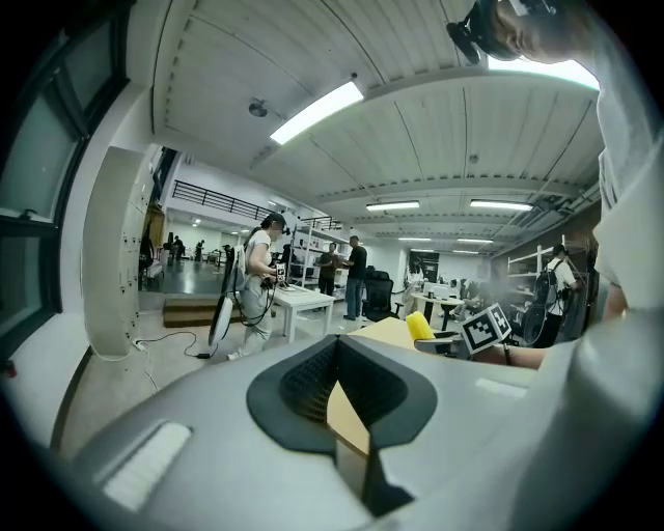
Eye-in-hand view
1. What is the true 3D distance from the spot at x=443, y=220 to the spot at x=321, y=151?
(a) 6.5 metres
(b) 3.6 metres
(c) 11.7 metres
(b) 3.6 metres
2. What is the true 3D distance from the spot at x=309, y=169 to the spot at x=430, y=175?
(a) 2.2 metres
(b) 3.7 metres
(a) 2.2 metres
3. What is the true 3D distance from the spot at x=371, y=282 to the spot at x=316, y=149?
(a) 1.3 metres
(b) 2.3 metres
(b) 2.3 metres
